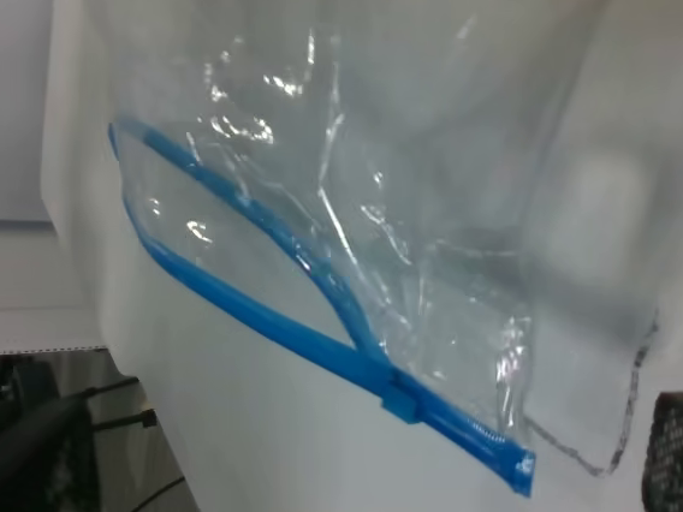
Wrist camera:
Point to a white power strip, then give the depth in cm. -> The camera can't see the white power strip from here.
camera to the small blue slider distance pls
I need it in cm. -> 18.9 centimeters
